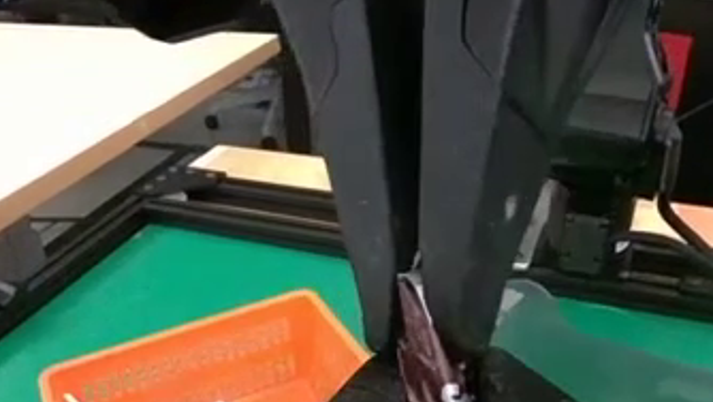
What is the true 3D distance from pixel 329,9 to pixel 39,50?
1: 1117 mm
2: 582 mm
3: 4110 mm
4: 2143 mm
1
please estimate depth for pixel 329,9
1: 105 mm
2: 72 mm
1
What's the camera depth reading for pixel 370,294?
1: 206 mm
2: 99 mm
2
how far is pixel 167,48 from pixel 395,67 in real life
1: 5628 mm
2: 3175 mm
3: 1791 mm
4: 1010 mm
4
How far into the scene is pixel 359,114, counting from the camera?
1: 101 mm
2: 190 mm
1
